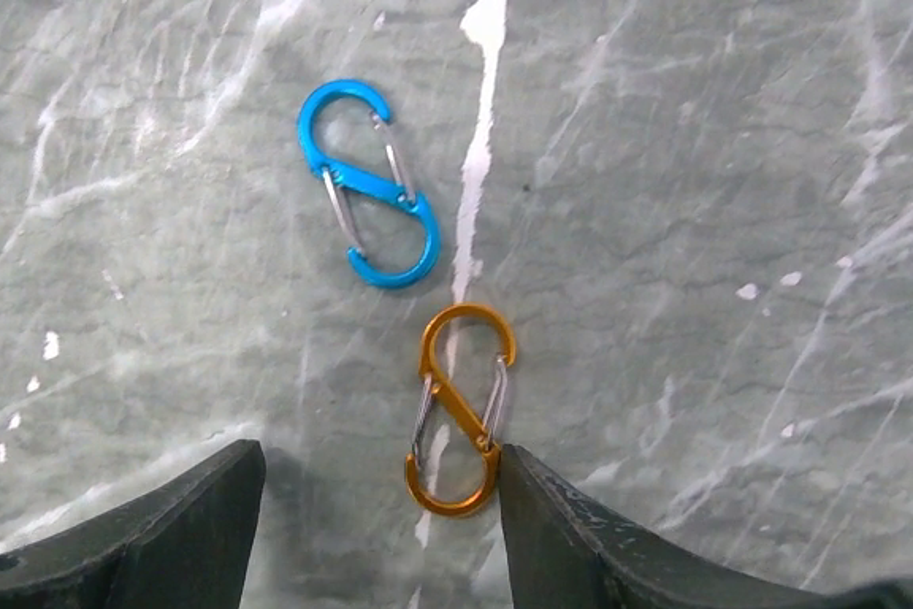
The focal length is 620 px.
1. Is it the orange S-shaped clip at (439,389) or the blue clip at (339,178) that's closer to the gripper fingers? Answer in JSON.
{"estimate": "orange S-shaped clip"}
